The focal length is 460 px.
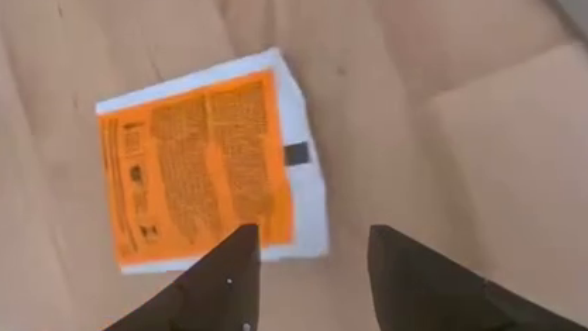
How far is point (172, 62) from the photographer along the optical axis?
0.516 ft

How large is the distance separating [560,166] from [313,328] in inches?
3.37

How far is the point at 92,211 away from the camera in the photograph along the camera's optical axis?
17.0 centimetres

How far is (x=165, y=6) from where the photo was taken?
0.517 feet

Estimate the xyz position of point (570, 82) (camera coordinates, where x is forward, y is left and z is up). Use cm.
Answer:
(12.2, -7.3, 2.2)

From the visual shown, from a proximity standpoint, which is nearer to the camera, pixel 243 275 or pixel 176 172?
pixel 243 275

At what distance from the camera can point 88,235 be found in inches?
6.74

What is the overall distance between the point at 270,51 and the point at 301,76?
0.041 feet

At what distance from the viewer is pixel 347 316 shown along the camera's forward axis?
14.3cm

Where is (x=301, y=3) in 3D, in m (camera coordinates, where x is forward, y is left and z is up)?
(0.143, -0.002, 0.051)

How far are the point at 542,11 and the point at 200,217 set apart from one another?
116 mm

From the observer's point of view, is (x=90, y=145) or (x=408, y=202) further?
(x=90, y=145)

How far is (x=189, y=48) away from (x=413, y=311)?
0.374 ft

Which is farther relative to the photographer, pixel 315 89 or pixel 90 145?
pixel 90 145

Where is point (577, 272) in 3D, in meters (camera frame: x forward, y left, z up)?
(0.124, -0.075, -0.028)

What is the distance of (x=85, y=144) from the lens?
0.170 m

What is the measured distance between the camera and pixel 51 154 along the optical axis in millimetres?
175

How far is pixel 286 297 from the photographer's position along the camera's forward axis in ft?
0.487

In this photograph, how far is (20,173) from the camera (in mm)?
180

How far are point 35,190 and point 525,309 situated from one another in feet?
0.578

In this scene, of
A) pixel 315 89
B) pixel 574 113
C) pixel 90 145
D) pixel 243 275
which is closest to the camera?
pixel 243 275

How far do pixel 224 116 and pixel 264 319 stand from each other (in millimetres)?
68

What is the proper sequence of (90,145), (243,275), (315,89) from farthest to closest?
(90,145) > (315,89) > (243,275)
